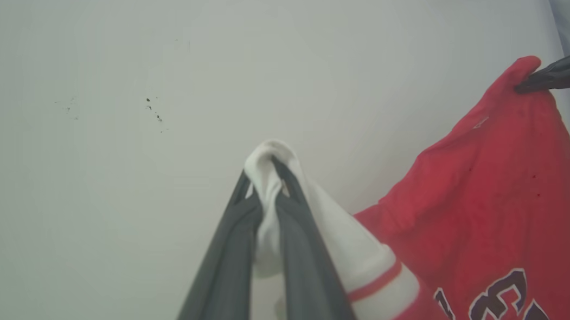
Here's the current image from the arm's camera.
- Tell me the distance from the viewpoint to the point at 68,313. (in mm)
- Roughly 329 mm from the viewpoint.
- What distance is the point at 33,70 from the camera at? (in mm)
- I'd estimate 343 mm.
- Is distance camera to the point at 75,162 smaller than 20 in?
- Yes.
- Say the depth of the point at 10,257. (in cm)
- That's 30.6 cm.
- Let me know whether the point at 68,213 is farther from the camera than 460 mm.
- No.
